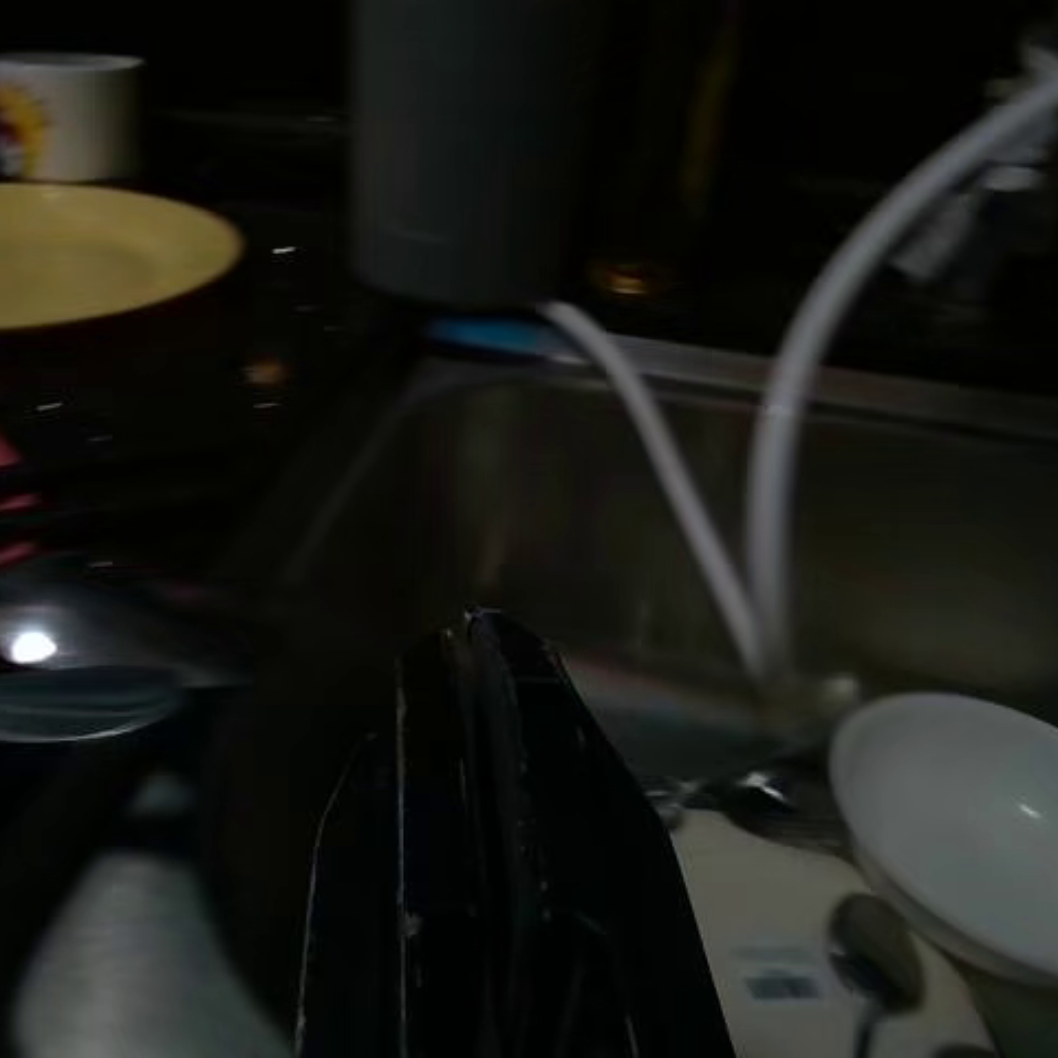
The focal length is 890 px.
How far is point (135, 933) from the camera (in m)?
0.185
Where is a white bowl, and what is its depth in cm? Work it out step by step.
Pixel: (979, 825)
Edges: (964, 697), (964, 957)
Size in pixels = 957 - 697 = 260 px
Real size: about 11.8 cm
Depth = focal length * real size / size in pixels = 890 * 11.8 / 260 = 40.4 cm
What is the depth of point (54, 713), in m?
0.170
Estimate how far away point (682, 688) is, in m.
0.454
